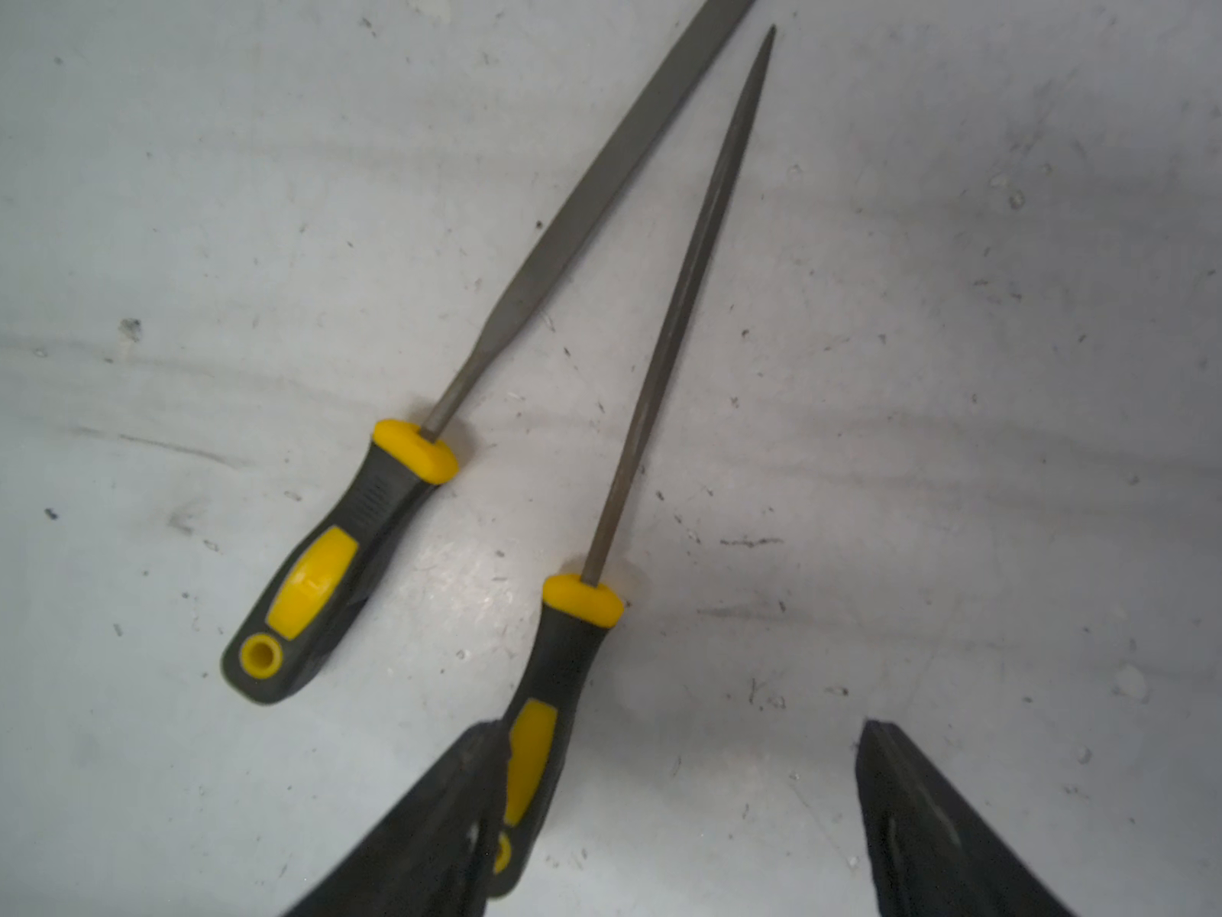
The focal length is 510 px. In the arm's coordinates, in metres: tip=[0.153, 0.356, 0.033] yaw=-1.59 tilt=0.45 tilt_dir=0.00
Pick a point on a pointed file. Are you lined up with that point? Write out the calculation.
Pointed file: at (566, 659)
Where the gripper would land: (689, 700)
Error right in the picture ~ -0.024 m
Error up in the picture ~ 0.014 m
Picture right, in the arm's axes = (cos(yaw), sin(yaw)) = (cos(-1.59), sin(-1.59)) = (-0.019, -1.000)
Picture up, in the arm's axes = (-sin(yaw), cos(yaw)) = (1.000, -0.019)
Move = error right * picture right + error up * picture up = -0.024 * (-0.019, -1.000) + 0.014 * (1.000, -0.019) = (0.014, 0.024) m
Target = tip + move = (0.153, 0.356) + (0.014, 0.024) = (0.167, 0.380) m
Distance to move = sqrt(0.014**2 + 0.024**2) = 0.028 m
Lined up (within 0.02 m)? 0.028 >= 0.02, so no
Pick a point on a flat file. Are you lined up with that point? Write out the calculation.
Flat file: at (327, 572)
Where the gripper would land: (689, 700)
Error right in the picture ~ -0.072 m
Error up in the picture ~ 0.030 m
Picture right, in the arm's axes = (cos(yaw), sin(yaw)) = (cos(-1.59), sin(-1.59)) = (-0.019, -1.000)
Picture up, in the arm's axes = (-sin(yaw), cos(yaw)) = (1.000, -0.019)
Move = error right * picture right + error up * picture up = -0.072 * (-0.019, -1.000) + 0.030 * (1.000, -0.019) = (0.031, 0.071) m
Target = tip + move = (0.153, 0.356) + (0.031, 0.071) = (0.184, 0.427) m
Distance to move = sqrt(0.031**2 + 0.071**2) = 0.077 m
Lined up (within 0.02 m)? 0.077 >= 0.02, so no
